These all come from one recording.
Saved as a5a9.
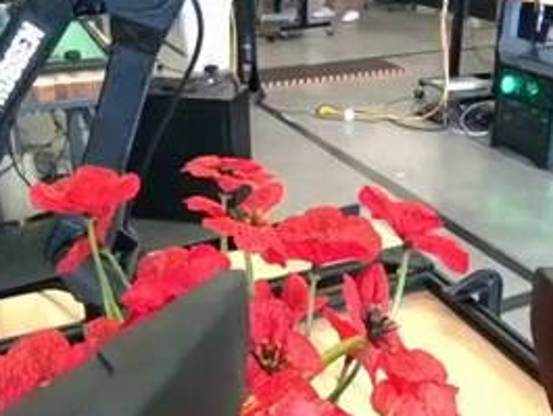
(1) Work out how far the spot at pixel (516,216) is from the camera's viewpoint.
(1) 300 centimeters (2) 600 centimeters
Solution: (1)
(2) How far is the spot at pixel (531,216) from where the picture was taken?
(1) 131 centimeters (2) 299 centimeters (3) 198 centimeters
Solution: (2)
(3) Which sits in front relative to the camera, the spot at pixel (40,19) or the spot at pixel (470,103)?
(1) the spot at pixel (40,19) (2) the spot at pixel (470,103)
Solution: (1)
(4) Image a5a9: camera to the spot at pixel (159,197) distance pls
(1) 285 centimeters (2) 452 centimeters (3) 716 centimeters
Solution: (1)
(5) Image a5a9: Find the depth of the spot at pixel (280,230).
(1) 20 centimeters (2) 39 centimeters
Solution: (1)
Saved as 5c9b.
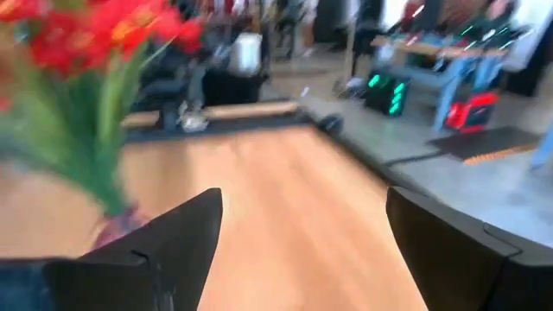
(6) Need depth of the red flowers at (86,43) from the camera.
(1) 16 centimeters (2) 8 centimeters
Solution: (1)
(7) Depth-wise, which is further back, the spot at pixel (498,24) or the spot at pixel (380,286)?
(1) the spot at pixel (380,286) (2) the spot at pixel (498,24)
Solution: (2)
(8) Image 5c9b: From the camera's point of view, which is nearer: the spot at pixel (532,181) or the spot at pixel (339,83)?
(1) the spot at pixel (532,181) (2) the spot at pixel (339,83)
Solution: (1)
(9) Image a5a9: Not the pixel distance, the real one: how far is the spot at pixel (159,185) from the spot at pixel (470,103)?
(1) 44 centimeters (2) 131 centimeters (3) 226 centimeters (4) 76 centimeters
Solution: (3)
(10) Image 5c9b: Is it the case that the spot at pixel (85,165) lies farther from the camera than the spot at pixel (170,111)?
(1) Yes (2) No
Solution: (2)
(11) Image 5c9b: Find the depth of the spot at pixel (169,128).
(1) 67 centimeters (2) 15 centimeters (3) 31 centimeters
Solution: (1)
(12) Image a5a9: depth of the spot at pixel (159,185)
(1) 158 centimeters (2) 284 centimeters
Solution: (2)
